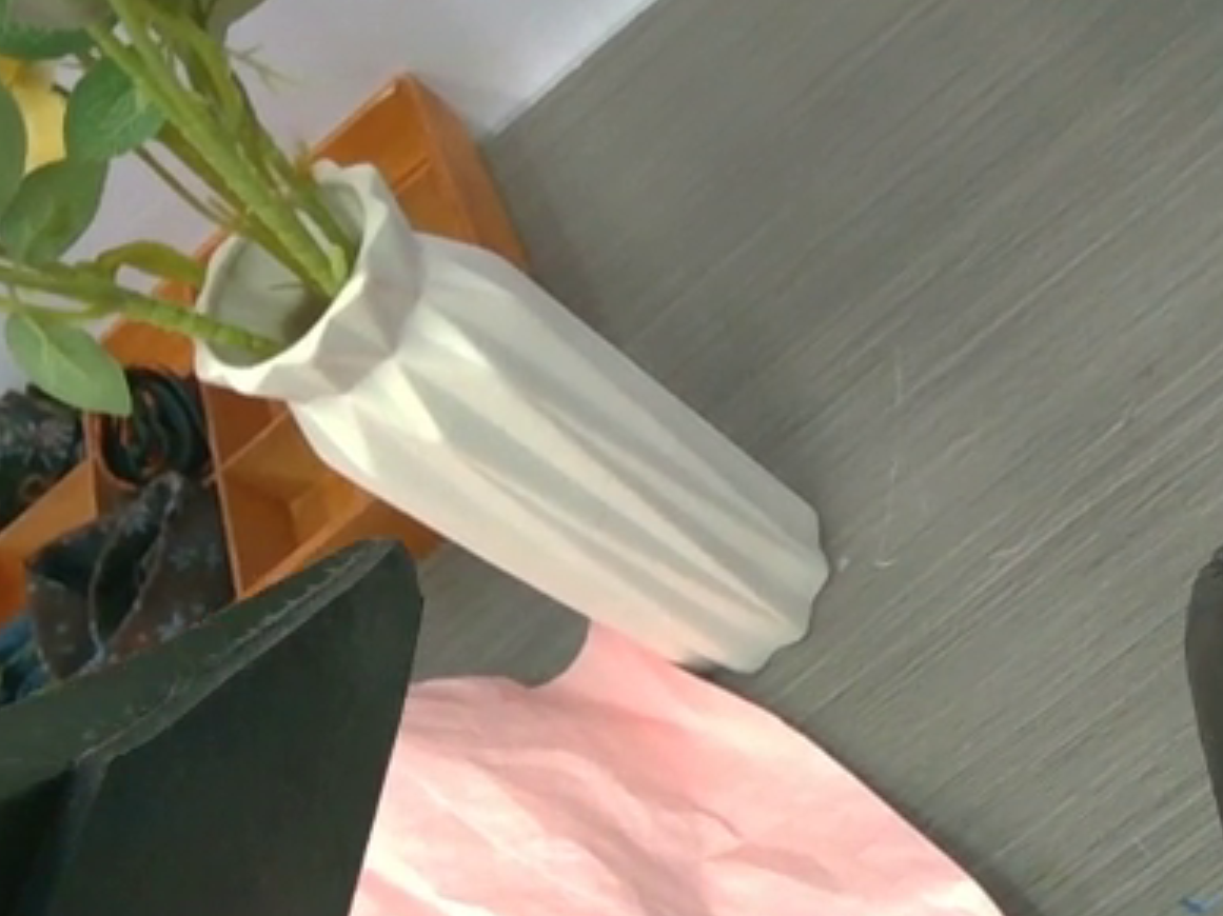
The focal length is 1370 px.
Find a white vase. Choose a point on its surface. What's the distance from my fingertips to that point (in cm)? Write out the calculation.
Where the fingertips would meet: pixel (790, 578), depth ≈ 14.9 cm
White vase: pixel (456, 393), depth ≈ 37.3 cm
Forward = object depth − fingertip depth = 37.3 − 14.9 = 22.4 cm
Right of the fingertips ≈ -9.6 cm
Down from the fingertips ≈ -2.3 cm
Straight-line distance = √(forward² + right² + down²) = √(22.4² + (-9.6)² + (-2.3)²) = 24.5 cm
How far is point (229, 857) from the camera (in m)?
0.10
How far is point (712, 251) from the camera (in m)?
0.64
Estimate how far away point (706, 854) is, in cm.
46.2
